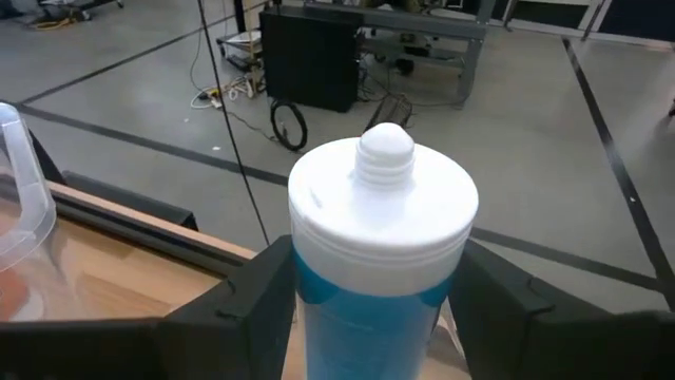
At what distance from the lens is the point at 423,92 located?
99.91 inches

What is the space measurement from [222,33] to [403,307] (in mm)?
3747

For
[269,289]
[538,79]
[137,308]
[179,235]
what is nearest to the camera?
[269,289]

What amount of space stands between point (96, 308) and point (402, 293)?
32.1 cm

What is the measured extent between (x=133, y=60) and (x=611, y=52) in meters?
4.53

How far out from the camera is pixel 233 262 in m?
0.32

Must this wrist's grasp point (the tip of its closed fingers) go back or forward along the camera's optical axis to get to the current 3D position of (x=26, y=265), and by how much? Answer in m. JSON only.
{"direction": "forward", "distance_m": 0.060}

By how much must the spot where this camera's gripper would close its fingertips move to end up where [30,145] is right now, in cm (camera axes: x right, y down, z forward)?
(-20.4, -4.9, 10.6)

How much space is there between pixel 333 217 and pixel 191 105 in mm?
2521

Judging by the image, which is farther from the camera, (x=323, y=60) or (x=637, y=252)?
(x=323, y=60)

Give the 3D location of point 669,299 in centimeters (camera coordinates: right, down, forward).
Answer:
(128.4, 40.9, 130.2)

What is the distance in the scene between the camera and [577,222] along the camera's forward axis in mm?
1604

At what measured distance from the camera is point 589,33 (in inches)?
145.84

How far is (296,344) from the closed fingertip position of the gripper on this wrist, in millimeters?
200

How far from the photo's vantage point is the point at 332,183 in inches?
3.15

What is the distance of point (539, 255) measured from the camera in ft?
4.74

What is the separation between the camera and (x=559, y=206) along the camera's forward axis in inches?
66.26

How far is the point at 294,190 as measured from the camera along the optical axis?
3.18 inches

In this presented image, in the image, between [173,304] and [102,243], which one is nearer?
[173,304]

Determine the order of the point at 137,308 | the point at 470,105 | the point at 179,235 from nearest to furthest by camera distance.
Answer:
1. the point at 137,308
2. the point at 179,235
3. the point at 470,105

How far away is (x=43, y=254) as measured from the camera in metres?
0.18

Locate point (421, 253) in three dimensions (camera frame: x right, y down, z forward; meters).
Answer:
(0.018, 0.013, 0.072)

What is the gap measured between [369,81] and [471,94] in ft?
2.56

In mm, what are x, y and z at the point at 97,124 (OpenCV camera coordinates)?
(-1478, -426, 2115)

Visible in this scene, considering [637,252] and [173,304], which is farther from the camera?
[637,252]

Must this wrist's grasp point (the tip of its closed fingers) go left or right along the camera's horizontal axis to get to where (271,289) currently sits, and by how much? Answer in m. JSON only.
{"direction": "left", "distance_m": 0.024}

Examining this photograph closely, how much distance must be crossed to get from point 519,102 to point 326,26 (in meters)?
1.53
